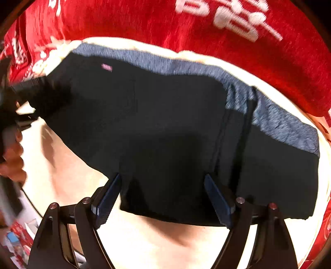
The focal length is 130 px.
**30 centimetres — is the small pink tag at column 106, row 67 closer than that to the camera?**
yes

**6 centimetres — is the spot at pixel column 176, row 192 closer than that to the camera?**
no

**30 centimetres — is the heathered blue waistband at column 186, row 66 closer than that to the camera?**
yes

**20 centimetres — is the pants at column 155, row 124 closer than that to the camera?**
yes

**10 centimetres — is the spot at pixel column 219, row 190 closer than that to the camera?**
yes

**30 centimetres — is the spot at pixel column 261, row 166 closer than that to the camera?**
yes

